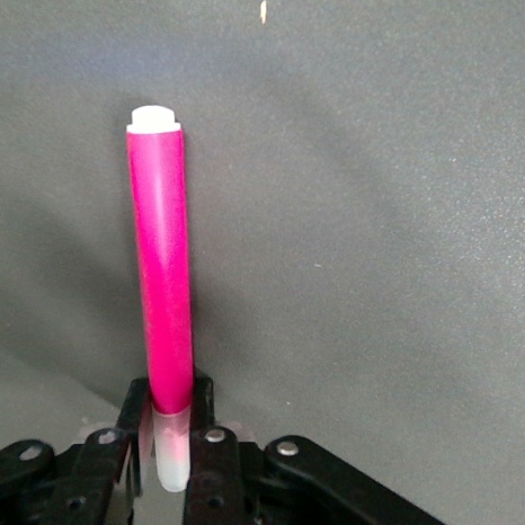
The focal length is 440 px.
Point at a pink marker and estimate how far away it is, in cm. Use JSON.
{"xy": [156, 153], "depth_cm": 11.5}
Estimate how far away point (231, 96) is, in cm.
12.5
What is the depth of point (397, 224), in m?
0.134
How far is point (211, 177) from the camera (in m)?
0.134
